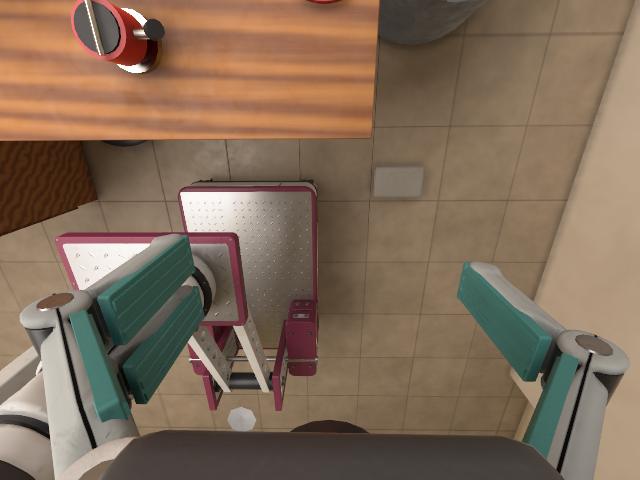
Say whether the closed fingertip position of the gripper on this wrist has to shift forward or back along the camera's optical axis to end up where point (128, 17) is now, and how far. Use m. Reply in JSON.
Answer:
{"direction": "forward", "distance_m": 0.221}

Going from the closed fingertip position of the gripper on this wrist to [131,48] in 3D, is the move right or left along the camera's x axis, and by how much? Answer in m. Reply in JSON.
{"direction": "left", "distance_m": 0.241}

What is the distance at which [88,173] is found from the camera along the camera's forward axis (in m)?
1.290

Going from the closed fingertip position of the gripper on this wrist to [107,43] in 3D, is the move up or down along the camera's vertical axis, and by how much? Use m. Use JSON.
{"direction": "up", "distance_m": 0.254}

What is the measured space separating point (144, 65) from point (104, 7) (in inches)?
3.15

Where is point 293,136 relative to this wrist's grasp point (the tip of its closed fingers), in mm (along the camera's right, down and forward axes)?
(-45, -182, 321)

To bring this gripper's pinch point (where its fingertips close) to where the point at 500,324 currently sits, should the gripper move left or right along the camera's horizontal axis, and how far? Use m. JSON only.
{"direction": "right", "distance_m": 0.060}

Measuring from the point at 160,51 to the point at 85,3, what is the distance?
0.092 meters

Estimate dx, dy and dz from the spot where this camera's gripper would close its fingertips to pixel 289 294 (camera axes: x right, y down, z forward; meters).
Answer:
(-0.137, 0.222, 1.121)

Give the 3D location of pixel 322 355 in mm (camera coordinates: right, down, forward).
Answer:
(15, 689, 1698)

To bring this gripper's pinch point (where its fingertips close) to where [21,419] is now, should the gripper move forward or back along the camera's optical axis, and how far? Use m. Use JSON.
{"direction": "forward", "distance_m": 0.140}

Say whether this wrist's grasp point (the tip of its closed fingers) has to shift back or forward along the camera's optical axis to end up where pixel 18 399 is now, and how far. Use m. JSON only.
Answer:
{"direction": "forward", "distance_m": 0.147}

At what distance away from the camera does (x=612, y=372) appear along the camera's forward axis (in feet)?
0.237

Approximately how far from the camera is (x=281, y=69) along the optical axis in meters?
0.417

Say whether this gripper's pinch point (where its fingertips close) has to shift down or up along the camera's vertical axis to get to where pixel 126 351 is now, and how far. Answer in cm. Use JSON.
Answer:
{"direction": "down", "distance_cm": 2.0}

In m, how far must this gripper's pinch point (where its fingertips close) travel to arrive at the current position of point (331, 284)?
1.394

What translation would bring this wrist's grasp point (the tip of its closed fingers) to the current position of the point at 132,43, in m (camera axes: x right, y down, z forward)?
(-0.238, -0.264, 0.225)

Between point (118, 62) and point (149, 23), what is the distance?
0.073 meters

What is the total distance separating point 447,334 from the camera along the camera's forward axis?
1.624 m

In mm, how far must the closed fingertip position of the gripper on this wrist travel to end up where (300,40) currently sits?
405
